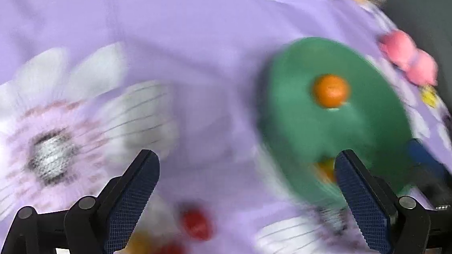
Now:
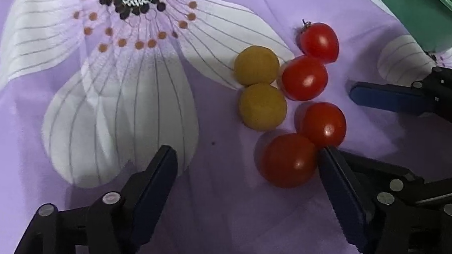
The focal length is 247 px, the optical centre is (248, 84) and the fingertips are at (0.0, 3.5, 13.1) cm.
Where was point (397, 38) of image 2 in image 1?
[279, 221]
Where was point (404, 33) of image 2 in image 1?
[290, 216]
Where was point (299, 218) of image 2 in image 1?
out of view
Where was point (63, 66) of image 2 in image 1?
[8, 220]
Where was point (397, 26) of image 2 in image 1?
[283, 210]
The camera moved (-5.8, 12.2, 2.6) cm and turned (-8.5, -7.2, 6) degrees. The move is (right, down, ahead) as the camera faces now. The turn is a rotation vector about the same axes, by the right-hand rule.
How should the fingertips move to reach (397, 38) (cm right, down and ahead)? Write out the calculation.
Same point in image 1: (279, 221)
Lens distortion: too large to triangulate
Depth ~ 17.5 cm
Right of the camera ~ 12.2 cm
Down from the camera ~ -3.9 cm
From the fingertips = (right, down, depth) - fingertips = (12.2, -3.9, 17.5) - (0.0, 3.5, 13.1) = (12.2, -7.4, 4.4) cm
Would closing now pinch that exact spot? no
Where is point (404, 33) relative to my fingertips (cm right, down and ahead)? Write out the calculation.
Same point in image 1: (290, 216)
Lens distortion: too large to triangulate
Depth ~ 17.5 cm
Right of the camera ~ 13.1 cm
Down from the camera ~ -4.3 cm
From the fingertips = (right, down, depth) - fingertips = (13.1, -4.3, 17.5) - (0.0, 3.5, 13.1) = (13.1, -7.8, 4.4) cm
Would closing now pinch that exact spot? no
